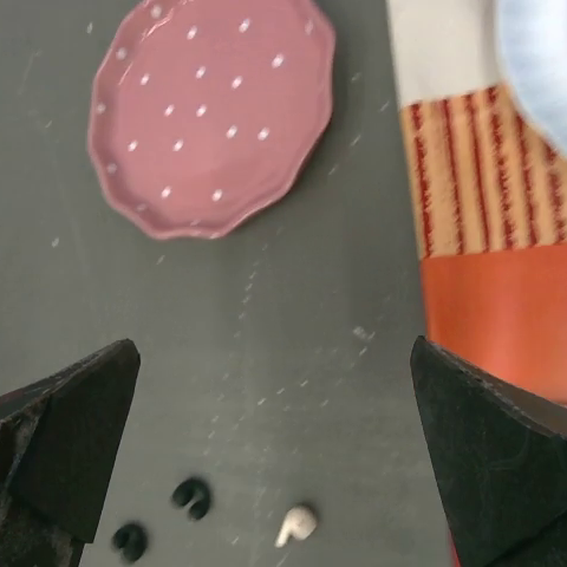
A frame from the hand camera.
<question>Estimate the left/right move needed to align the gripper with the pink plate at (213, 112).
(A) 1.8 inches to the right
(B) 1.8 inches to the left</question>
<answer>B</answer>
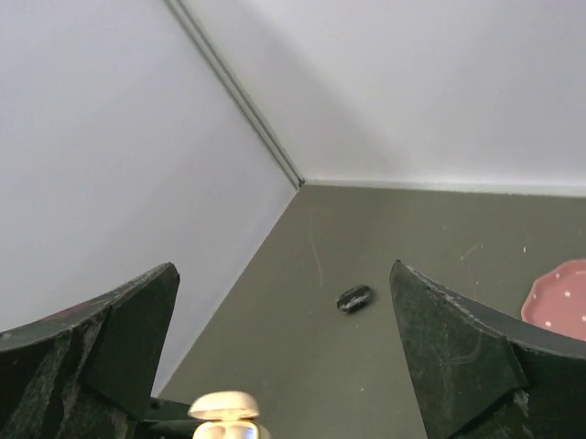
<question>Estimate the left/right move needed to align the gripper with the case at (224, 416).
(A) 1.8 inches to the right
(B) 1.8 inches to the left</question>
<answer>B</answer>
